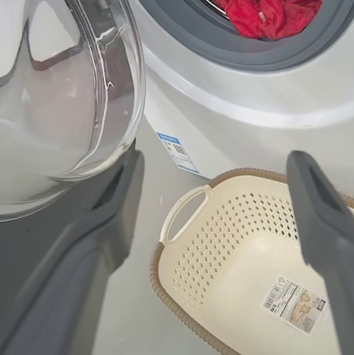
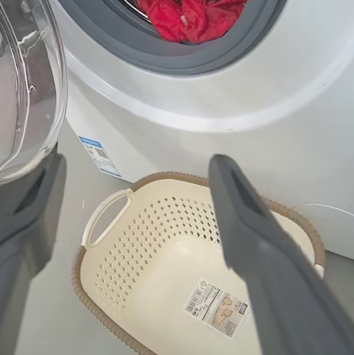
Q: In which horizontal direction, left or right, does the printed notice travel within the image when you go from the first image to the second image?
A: Left.
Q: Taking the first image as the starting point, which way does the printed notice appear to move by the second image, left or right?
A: Left.
